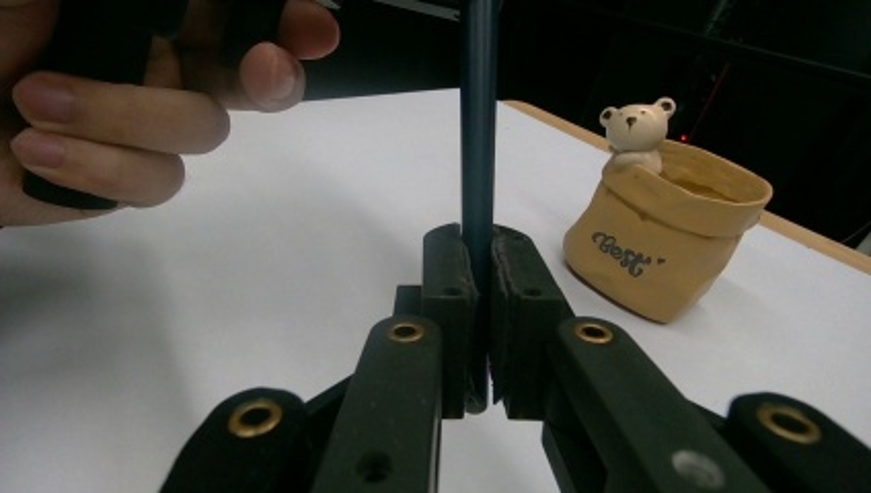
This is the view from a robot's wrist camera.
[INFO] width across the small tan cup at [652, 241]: 74 millimetres.
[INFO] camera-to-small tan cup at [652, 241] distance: 222 millimetres.
